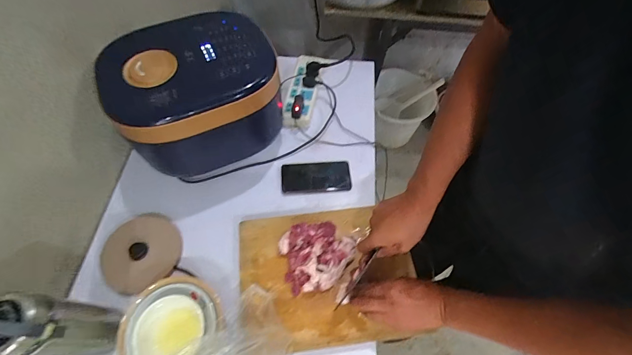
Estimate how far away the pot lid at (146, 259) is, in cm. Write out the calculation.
Endpoints: (102, 275), (179, 229)
Physical size ≈ 18.4 cm
Apparent size = √((179 − 102)² + (275 − 229)²) = 90 px
Focal length ≈ 310 px
Depth = focal length × physical size / apparent size = 310 × 18.4 / 90 = 63.4 cm
